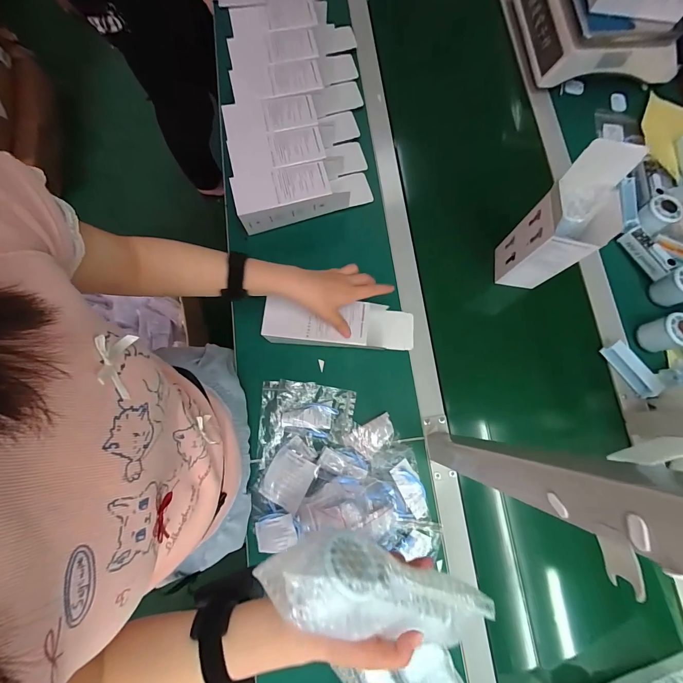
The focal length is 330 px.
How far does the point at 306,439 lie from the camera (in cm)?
53.9

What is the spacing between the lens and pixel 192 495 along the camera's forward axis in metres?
0.33

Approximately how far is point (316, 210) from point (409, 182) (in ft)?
2.00

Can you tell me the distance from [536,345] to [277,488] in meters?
0.63

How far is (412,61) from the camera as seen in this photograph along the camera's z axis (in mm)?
1382

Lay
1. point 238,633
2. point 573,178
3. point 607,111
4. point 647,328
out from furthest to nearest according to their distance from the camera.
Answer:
point 607,111 > point 647,328 > point 573,178 > point 238,633

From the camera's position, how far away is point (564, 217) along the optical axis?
460mm

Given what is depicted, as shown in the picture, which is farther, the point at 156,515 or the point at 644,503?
the point at 156,515

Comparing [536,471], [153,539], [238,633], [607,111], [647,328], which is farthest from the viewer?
[607,111]

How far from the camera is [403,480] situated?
1.686ft

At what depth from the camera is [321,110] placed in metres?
0.64

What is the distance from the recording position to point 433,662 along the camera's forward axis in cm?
43.7

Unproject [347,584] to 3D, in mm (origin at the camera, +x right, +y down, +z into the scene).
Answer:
(5, 195, 268)

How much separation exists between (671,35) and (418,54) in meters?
1.00

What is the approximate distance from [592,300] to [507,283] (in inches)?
5.63

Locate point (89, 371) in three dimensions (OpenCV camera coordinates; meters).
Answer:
(-0.155, 0.018, 0.205)

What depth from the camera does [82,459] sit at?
19.5 cm

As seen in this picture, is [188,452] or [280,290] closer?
[188,452]

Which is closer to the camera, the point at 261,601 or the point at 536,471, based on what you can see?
the point at 536,471

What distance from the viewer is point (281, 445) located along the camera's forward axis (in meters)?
0.54

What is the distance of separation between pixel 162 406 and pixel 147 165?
6.476 ft

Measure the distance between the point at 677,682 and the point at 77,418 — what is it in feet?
2.53

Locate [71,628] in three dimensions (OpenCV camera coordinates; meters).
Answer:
(-0.146, 0.155, 0.180)
